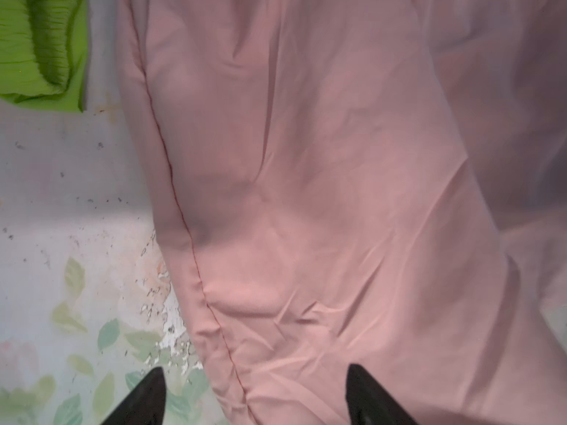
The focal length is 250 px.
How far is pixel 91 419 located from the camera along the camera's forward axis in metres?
0.186

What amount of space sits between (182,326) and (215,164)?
13.6 centimetres

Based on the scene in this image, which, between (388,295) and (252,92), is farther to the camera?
(252,92)

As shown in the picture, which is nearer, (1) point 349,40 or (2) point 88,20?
(1) point 349,40

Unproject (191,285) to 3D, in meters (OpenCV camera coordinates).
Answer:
(-0.075, 0.055, 0.189)

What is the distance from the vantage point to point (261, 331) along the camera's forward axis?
0.191 metres

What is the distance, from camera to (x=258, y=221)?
19.3cm

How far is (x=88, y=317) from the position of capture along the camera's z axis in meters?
0.188

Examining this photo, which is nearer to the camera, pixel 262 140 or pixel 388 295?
pixel 388 295

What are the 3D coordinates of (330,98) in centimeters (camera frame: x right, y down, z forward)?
(3.0, -6.9, 17.4)

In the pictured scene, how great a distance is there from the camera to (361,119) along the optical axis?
17.4cm

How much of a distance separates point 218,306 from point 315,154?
131mm

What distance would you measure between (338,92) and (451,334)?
0.547 ft

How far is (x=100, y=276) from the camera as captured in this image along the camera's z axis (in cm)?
19.0

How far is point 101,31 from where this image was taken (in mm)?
194

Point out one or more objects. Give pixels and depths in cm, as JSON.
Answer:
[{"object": "pink shorts", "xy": [332, 184], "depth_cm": 17.7}]

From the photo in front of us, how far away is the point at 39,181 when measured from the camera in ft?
0.590

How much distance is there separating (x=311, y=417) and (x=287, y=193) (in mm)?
179
